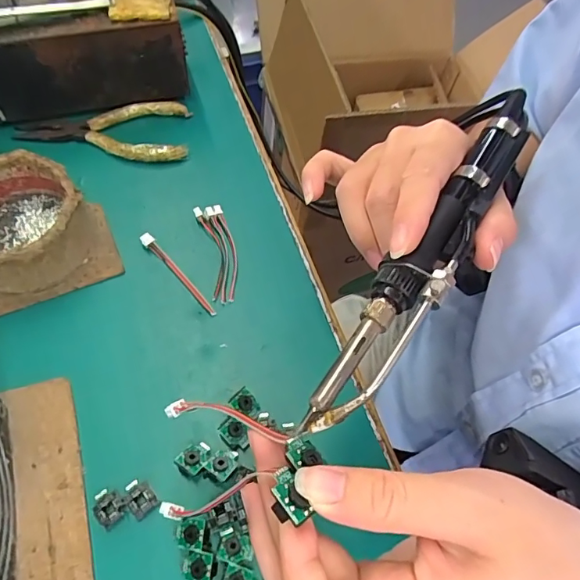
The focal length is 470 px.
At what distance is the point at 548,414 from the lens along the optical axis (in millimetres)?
244

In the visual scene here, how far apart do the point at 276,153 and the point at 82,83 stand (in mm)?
528

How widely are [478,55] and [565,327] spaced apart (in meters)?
0.841

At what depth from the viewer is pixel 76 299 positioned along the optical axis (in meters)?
0.303

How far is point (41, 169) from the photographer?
0.998 ft

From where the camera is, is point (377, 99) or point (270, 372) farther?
point (377, 99)

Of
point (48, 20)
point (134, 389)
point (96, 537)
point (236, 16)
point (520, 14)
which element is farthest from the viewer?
point (236, 16)

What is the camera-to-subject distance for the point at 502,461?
0.240m

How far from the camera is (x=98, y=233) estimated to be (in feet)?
1.060

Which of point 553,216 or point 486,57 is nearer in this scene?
point 553,216

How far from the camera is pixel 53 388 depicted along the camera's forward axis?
273 mm

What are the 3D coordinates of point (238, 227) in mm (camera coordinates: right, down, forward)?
(-37, -45, 339)

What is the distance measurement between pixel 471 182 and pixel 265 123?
0.719 meters

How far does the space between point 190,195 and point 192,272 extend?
6.4cm

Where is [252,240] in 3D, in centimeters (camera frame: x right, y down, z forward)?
(-2.7, -3.6, 33.6)

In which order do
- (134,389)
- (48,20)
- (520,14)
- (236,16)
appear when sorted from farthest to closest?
(236,16) > (520,14) > (48,20) > (134,389)

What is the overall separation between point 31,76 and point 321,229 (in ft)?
1.534

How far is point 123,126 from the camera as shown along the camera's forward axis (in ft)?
1.240

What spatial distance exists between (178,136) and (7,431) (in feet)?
0.799

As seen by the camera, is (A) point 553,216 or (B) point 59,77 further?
(B) point 59,77

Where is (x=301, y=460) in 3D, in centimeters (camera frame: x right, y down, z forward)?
(0.4, 6.0, 16.5)

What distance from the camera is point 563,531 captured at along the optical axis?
0.157 meters

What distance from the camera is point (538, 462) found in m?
0.227
